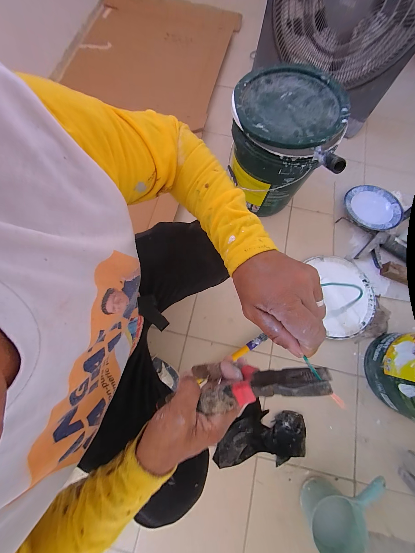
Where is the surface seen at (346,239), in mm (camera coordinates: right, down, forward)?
(580, -155, 819)

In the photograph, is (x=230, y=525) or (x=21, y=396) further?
(x=230, y=525)

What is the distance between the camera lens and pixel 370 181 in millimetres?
987

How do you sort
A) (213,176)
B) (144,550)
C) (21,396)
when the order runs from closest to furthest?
1. (21,396)
2. (213,176)
3. (144,550)

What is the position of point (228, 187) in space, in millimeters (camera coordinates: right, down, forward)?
(28, -117, 259)

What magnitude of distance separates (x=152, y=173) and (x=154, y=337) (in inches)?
23.67

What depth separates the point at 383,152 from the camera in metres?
1.011

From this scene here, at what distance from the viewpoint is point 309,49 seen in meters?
0.889

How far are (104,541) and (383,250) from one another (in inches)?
43.20

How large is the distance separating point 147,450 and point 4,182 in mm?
252

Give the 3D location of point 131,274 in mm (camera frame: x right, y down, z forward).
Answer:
(-104, -3, 268)

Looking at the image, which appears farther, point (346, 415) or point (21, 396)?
point (346, 415)

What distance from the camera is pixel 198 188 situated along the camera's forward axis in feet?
0.868

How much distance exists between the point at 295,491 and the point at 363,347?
51.7cm

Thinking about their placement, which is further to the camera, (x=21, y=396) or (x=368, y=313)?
(x=368, y=313)

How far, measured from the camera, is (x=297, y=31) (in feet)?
2.812

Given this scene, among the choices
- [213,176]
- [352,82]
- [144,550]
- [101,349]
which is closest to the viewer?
[101,349]

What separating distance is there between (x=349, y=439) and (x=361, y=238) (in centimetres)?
72.8

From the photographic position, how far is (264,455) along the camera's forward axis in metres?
0.626

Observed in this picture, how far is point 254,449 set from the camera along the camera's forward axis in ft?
2.021

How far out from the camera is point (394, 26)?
28.77 inches

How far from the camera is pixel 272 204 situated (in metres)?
0.747

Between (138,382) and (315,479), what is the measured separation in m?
0.655
